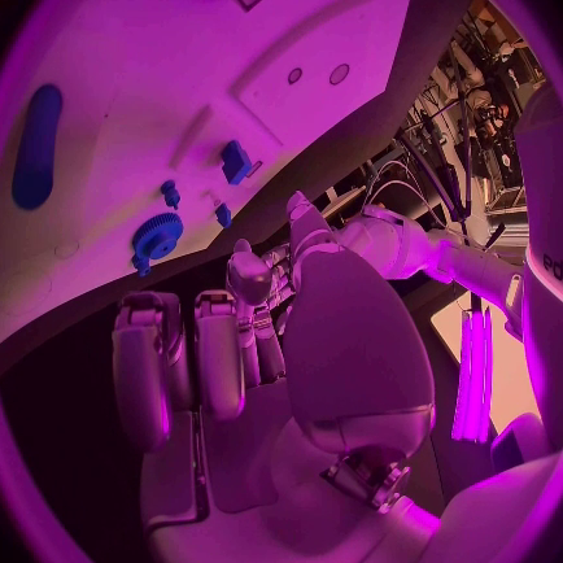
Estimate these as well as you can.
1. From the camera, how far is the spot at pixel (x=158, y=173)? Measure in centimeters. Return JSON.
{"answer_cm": 11}
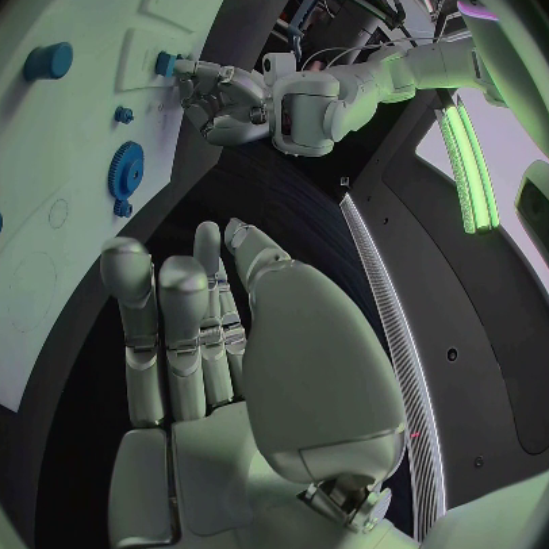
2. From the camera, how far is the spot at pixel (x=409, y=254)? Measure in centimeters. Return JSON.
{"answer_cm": 150}
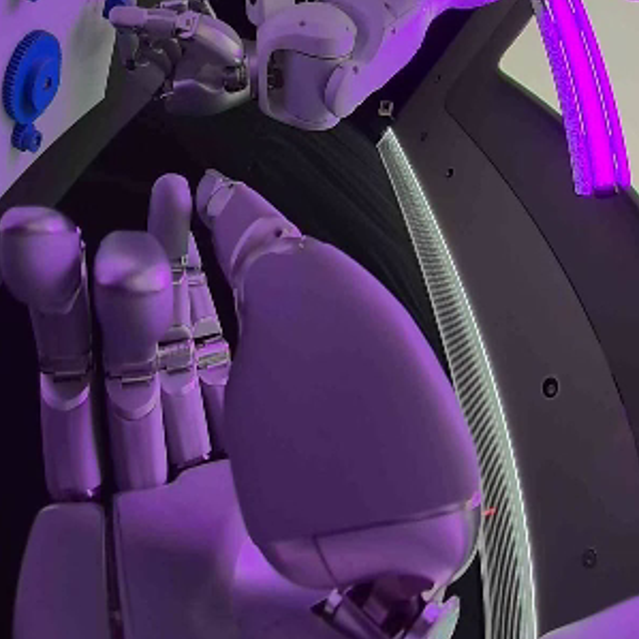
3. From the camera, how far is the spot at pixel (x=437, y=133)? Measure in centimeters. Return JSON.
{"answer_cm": 224}
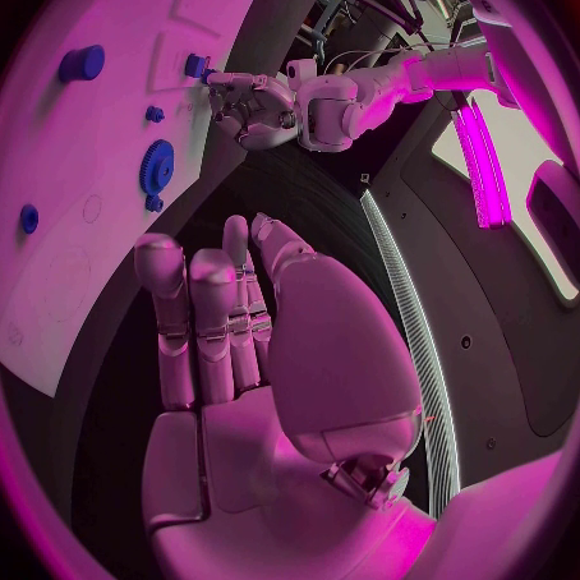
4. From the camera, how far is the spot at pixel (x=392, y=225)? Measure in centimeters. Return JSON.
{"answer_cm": 193}
